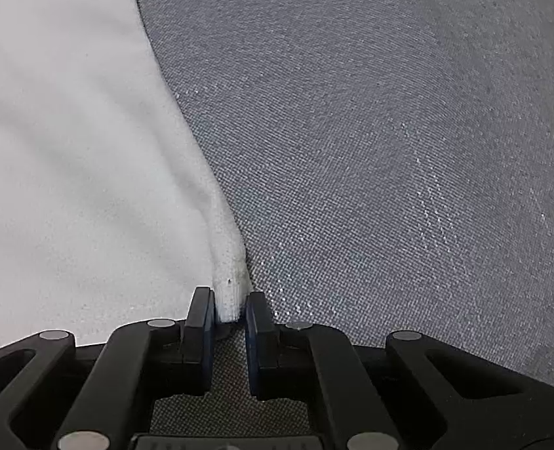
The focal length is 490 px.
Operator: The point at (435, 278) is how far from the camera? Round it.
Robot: 18 centimeters
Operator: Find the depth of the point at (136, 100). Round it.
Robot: 19 centimeters
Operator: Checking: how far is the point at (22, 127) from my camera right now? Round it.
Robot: 18 centimeters
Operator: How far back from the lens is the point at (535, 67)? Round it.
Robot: 21 centimeters
